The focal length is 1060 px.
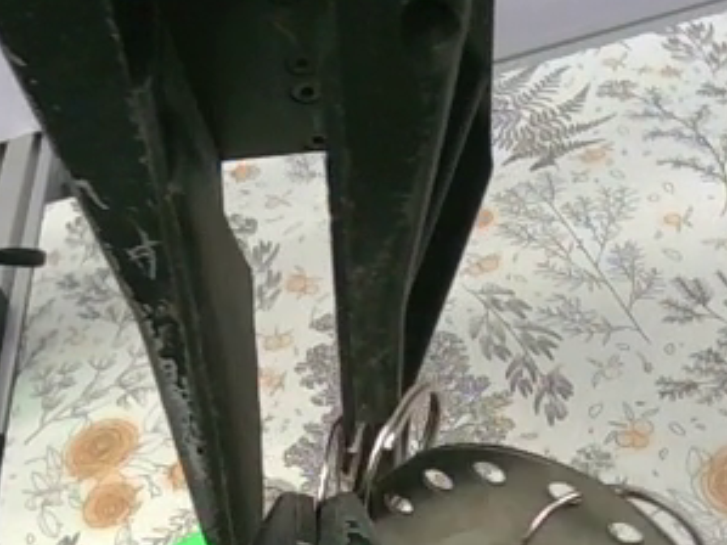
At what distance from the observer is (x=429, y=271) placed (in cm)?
18.4

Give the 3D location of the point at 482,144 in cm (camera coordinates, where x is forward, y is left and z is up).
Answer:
(19.6, -2.1, 2.3)

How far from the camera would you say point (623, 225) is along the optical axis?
56.7 centimetres

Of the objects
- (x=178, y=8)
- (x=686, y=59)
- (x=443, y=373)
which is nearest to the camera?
(x=178, y=8)

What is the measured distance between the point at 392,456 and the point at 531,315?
374 mm

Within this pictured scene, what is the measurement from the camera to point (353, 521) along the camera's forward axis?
0.127 m

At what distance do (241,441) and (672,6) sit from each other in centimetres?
74.4

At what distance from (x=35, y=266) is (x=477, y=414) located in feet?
0.927

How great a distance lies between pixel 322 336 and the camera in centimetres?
55.0

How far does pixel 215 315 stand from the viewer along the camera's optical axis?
0.163 m

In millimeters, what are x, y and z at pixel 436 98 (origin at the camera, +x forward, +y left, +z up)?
(144, -9, 23)

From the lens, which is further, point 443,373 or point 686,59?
point 686,59

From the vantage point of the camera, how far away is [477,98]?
0.583 ft

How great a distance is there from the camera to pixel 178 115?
6.48 inches

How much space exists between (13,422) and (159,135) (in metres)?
0.445

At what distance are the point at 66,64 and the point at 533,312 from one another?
40.8 centimetres

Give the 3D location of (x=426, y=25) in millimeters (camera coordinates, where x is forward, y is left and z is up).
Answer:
(142, -8, 32)

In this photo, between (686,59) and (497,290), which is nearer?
(497,290)

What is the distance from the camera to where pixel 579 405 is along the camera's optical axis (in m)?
0.472

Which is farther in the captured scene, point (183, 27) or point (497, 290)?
point (497, 290)

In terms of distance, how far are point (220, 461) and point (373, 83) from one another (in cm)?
6.0

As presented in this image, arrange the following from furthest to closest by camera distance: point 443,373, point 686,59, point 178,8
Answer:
1. point 686,59
2. point 443,373
3. point 178,8

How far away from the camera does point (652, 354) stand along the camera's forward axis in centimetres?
48.8
